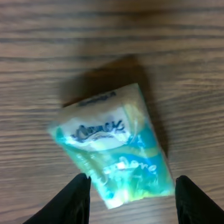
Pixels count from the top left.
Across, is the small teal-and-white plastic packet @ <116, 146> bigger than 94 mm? no
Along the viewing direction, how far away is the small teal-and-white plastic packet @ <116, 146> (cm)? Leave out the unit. 10.9
